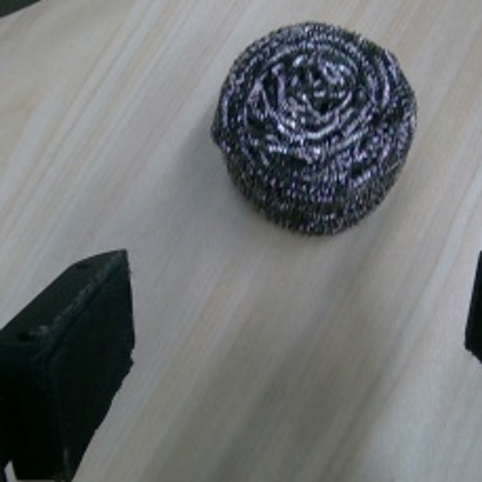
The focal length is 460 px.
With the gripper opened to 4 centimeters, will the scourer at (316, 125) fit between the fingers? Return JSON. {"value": false}
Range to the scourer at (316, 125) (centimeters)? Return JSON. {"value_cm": 12.2}
